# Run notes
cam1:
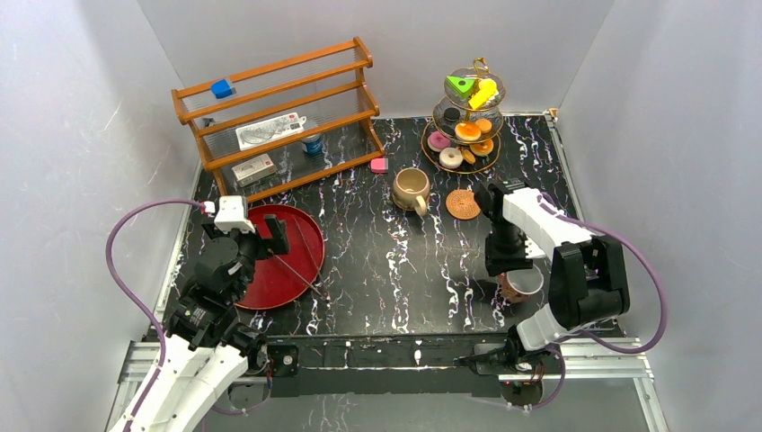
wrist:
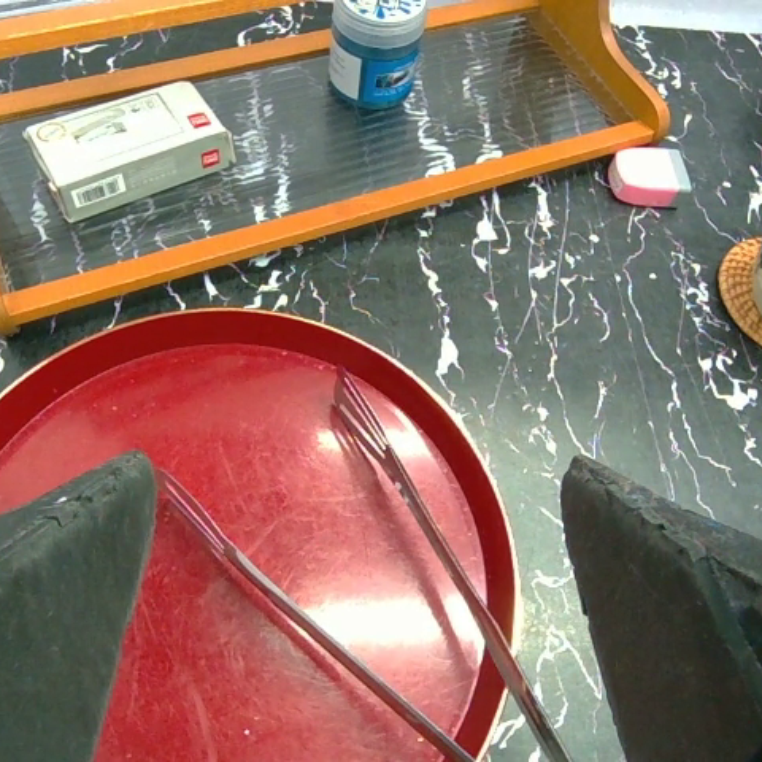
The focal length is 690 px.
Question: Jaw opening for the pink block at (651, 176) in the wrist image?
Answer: Maybe 5.8cm.

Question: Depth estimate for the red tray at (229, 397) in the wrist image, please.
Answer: Depth: 40.1cm.

